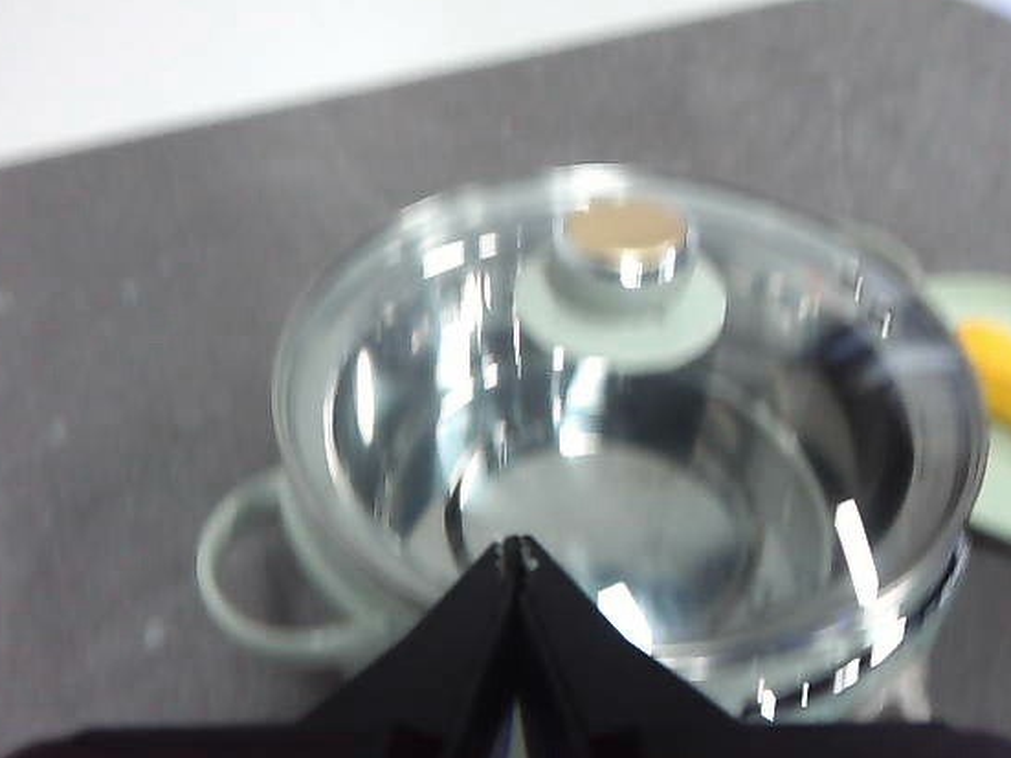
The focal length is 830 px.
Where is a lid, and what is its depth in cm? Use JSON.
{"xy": [764, 522], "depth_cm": 36.7}
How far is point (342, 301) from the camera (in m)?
0.333
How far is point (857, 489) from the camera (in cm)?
33.0
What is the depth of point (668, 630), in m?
0.344
